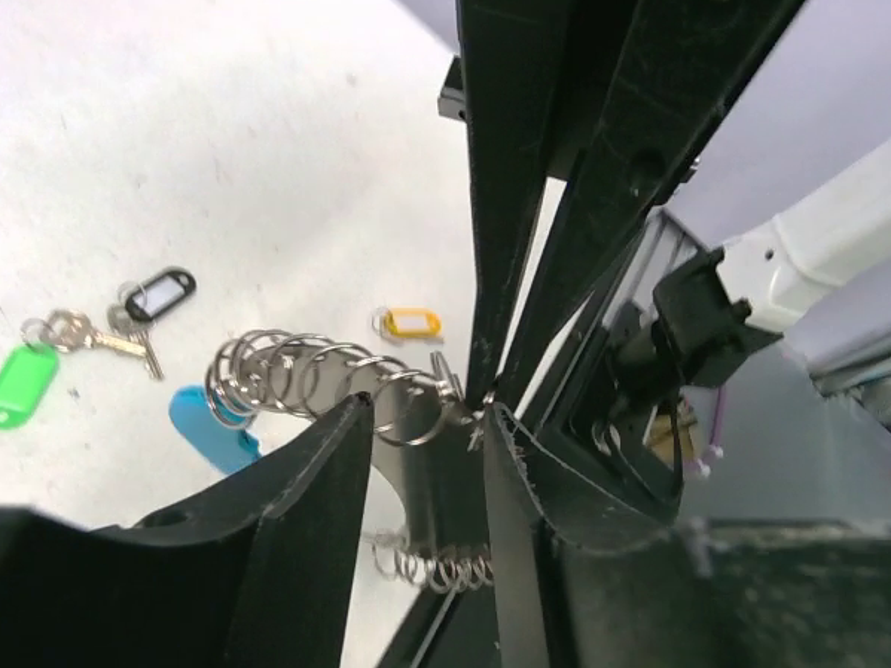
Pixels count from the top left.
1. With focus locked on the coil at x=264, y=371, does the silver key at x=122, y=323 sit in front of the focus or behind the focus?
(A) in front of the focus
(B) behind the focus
B
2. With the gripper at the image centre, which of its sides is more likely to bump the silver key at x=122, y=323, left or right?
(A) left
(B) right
A
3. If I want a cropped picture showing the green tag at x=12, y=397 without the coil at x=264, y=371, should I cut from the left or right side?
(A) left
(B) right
B
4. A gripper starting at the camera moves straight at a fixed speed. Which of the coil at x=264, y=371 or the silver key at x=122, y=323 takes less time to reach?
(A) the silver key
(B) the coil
B
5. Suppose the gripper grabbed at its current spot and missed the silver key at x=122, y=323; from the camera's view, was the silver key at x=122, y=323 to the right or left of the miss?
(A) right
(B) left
B
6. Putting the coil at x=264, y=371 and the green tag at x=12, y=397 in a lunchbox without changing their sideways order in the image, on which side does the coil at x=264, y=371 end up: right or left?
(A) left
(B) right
B
